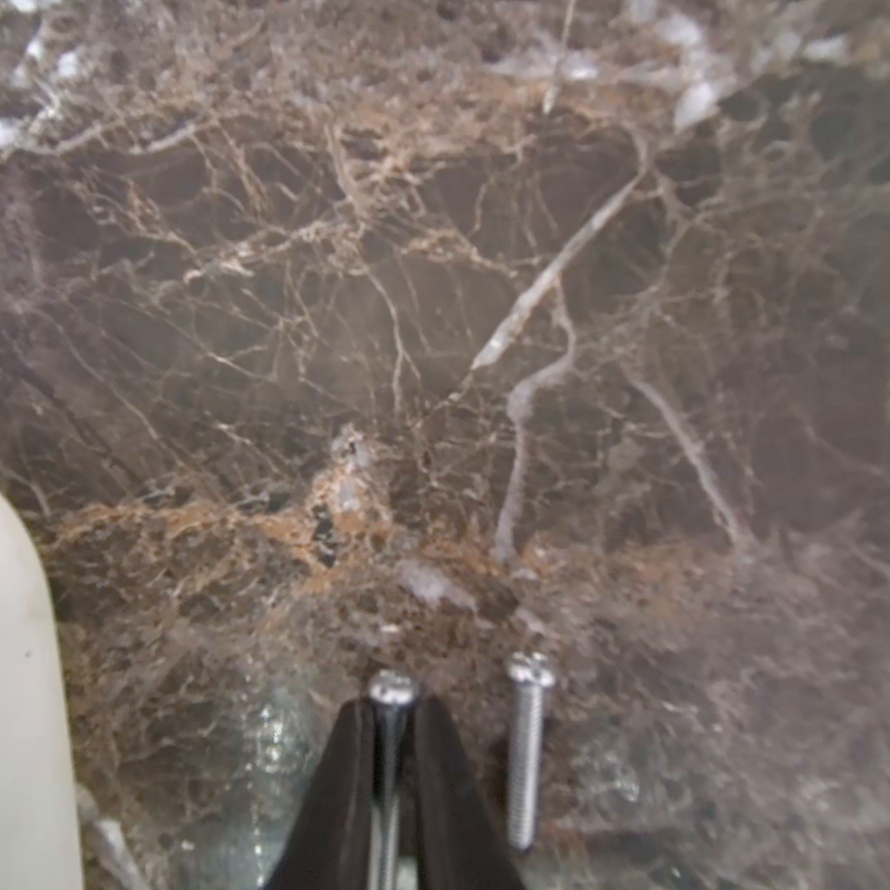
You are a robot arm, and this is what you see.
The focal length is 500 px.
From the hand's current position, the screw at column 532, row 672 is to the right.
The TCP, moving up or down in the tool frame to center on the screw at column 532, row 672, needs to go 0.3 inches up.
